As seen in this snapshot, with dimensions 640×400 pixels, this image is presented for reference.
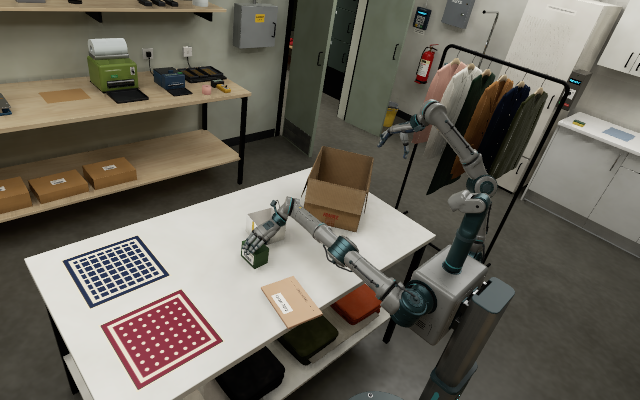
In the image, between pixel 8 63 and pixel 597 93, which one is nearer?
pixel 8 63

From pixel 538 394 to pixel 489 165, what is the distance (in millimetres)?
1490

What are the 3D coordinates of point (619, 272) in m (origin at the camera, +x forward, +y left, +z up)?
(3.592, -2.601, -0.630)

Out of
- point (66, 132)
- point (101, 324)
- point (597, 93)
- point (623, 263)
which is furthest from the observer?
point (597, 93)

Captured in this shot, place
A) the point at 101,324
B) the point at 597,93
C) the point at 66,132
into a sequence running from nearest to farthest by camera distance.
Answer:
the point at 101,324, the point at 66,132, the point at 597,93

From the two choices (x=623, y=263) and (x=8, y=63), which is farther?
(x=623, y=263)

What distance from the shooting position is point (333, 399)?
2.210m

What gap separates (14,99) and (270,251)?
6.771 ft

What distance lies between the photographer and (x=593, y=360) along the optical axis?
2.718 metres

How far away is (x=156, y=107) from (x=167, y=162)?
65.6cm

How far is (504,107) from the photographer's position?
8.520 feet

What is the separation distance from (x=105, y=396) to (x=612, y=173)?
421.7 cm

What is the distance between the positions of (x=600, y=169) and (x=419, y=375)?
275.5 cm

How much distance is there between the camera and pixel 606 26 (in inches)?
147.73

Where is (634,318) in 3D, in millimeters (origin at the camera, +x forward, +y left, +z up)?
(3125, -2376, -895)

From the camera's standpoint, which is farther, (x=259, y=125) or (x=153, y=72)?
(x=259, y=125)

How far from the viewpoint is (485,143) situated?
8.789ft

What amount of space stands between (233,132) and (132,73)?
146.7 cm

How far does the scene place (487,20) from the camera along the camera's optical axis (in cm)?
469.7

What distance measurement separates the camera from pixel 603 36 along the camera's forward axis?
384.5 cm

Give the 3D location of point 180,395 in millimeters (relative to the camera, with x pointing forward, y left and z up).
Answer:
(1233, 416, -583)

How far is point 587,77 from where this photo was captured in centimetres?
371.1

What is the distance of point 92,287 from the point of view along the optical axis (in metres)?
1.506
